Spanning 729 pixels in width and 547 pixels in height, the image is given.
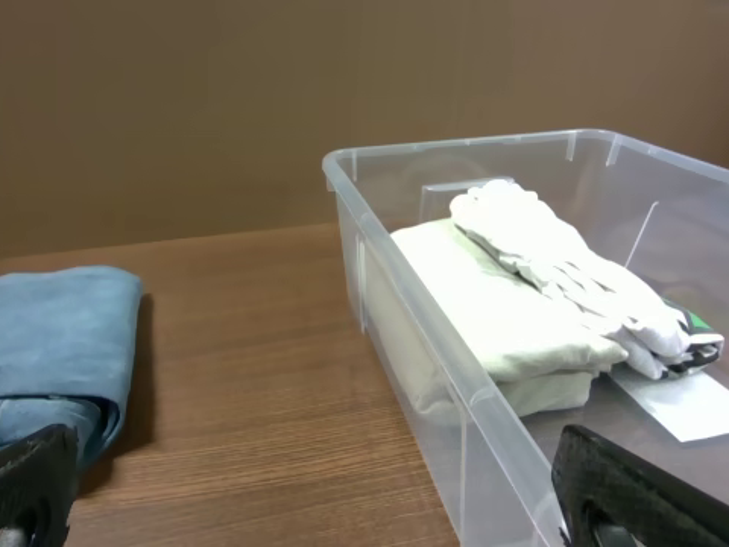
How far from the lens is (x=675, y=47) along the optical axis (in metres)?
0.628

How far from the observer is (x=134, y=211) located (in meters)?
0.564

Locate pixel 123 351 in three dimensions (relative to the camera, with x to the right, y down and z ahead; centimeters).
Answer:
(-17.4, 5.7, 34.2)

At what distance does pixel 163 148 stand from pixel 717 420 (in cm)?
54.9

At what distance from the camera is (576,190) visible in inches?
19.73

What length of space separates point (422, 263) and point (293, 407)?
0.139m

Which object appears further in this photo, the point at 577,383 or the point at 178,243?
the point at 178,243

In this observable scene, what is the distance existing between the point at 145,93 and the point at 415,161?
0.299 metres

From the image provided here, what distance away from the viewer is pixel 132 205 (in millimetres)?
559

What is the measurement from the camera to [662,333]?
312mm

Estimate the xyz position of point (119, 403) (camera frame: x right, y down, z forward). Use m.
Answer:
(-0.155, 0.082, 0.298)

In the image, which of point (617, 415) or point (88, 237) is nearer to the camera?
point (617, 415)

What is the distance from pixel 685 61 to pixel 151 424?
726mm

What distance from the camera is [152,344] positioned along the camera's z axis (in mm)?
407

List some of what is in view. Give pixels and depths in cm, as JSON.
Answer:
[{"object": "white garment", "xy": [562, 259], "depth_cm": 34.6}, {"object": "container", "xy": [471, 152], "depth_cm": 45.5}]

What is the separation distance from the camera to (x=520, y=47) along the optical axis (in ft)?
1.907

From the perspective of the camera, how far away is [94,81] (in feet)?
1.600

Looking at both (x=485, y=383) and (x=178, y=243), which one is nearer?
(x=485, y=383)
